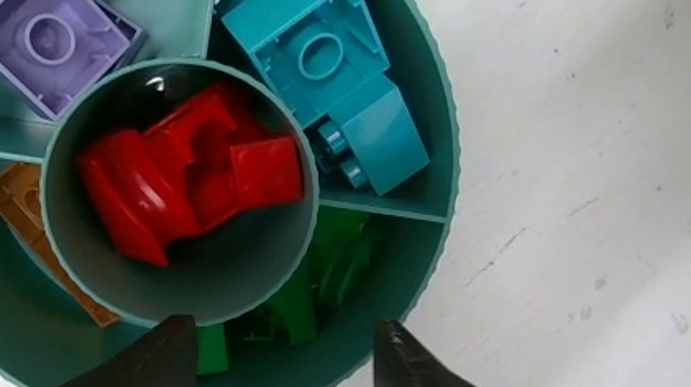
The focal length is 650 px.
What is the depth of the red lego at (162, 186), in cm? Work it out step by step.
Physical size ≈ 5.1 cm
Opposite edges: (101, 217), (273, 132)
Size in pixels = √((273 − 101)² + (217 − 132)²) = 192 px
Distance from the camera = focal length × physical size / size in pixels = 650 × 5.1 / 192 = 17.3 cm
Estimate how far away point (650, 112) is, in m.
0.283
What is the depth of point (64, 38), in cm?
17.6
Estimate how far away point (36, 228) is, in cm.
21.9
